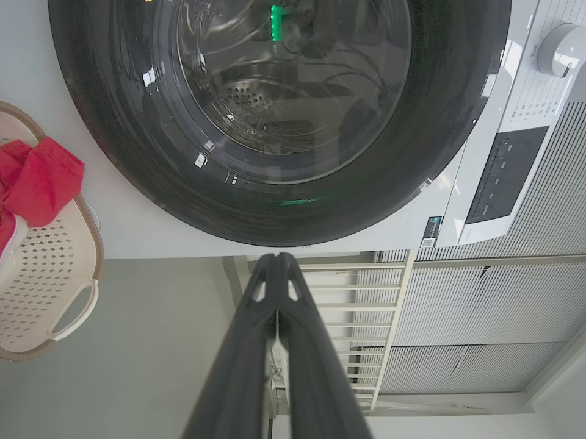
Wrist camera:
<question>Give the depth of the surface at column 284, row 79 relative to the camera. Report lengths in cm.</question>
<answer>Around 42.1 cm.</answer>
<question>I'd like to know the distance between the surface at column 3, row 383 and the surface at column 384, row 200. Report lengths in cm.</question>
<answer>Around 69.2 cm.</answer>
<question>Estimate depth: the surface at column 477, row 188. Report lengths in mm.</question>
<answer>Around 471 mm.</answer>
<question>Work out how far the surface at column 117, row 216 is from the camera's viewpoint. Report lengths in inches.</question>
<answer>Around 18.2 in.</answer>
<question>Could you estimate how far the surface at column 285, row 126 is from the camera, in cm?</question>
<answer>Around 45.0 cm.</answer>
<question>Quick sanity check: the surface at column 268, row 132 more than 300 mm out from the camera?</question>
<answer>Yes.</answer>
